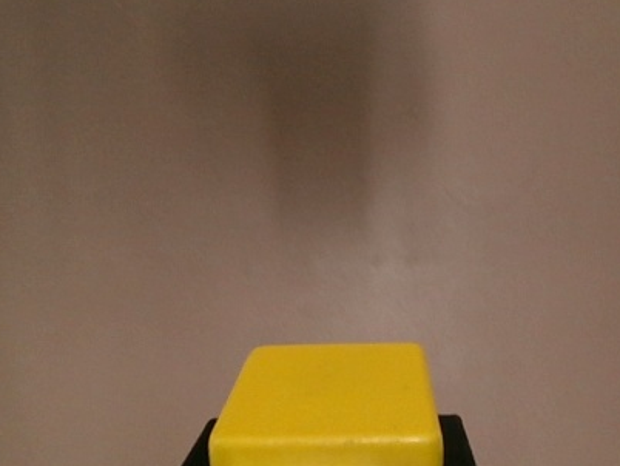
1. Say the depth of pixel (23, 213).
About 37.5 centimeters.
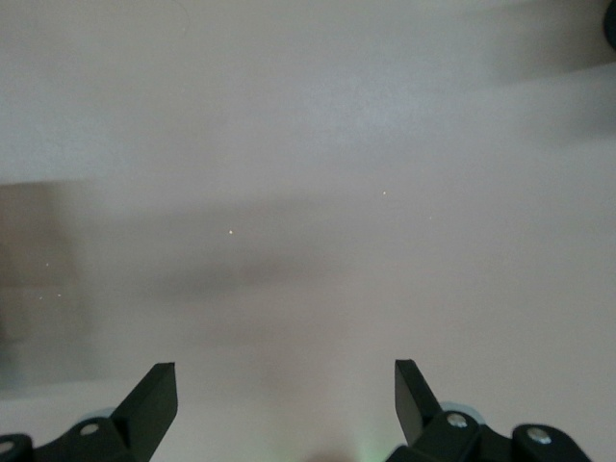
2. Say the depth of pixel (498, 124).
About 54.2 centimeters.
